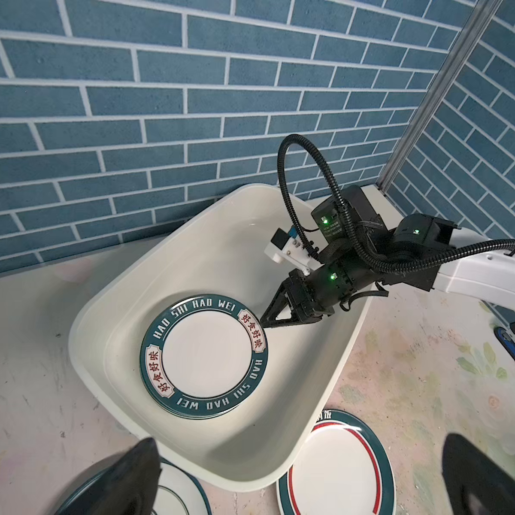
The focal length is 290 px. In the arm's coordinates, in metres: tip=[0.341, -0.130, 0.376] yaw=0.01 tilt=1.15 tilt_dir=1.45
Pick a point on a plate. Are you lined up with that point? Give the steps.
Plate: at (203, 358)
Going straight down, the gripper lands at: (214, 507)
Error right in the image ≈ -0.049 m
Error up in the image ≈ 0.170 m
Image right, in the arm's axes = (cos(yaw), sin(yaw)) = (cos(0.01), sin(0.01)) = (1.000, 0.010)
Image up, in the arm's axes = (-sin(yaw), cos(yaw)) = (-0.010, 1.000)
Move = error right × image right + error up × image up = -0.049 × (1.000, 0.010) + 0.170 × (-0.010, 1.000) = (-0.051, 0.170) m
Goal = tip + move = (0.341, -0.130) + (-0.051, 0.170) = (0.290, 0.040) m
Distance to move = √((-0.051)² + 0.170²) = 0.177 m
Lined up (within 0.02 m)? 0.177 ≥ 0.02, so no
